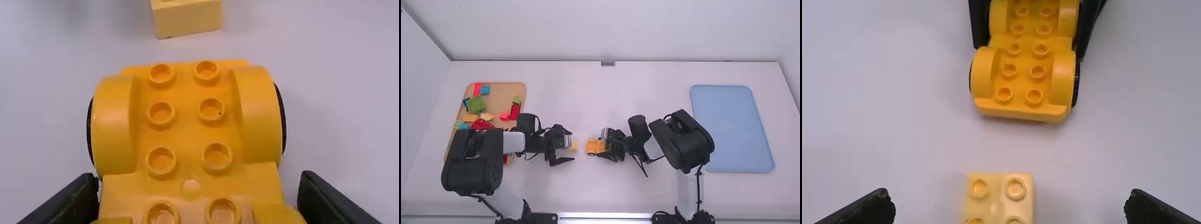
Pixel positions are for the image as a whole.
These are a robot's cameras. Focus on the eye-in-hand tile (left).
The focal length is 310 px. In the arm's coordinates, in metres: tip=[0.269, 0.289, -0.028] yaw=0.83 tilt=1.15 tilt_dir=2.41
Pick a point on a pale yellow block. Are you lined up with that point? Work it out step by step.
Pale yellow block: pixel (188, 18)
Where the gripper would land if it went straight down: (199, 190)
Error right in the picture ≈ -0.006 m
Error up in the picture ≈ 0.080 m
Picture right, in the arm's axes = (cos(yaw), sin(yaw)) = (cos(0.83), sin(0.83)) = (0.675, 0.738)
Picture up, in the arm's axes = (-sin(yaw), cos(yaw)) = (-0.738, 0.675)
Move = error right * picture right + error up * picture up = -0.006 * (0.675, 0.738) + 0.080 * (-0.738, 0.675) = (-0.063, 0.050) m
Goal = tip + move = (0.269, 0.289) + (-0.063, 0.050) = (0.206, 0.339) m
Distance to move = sqrt((-0.063)^2 + 0.050^2) = 0.080 m
Lined up (within 0.02 m)? 0.080 >= 0.02, so no
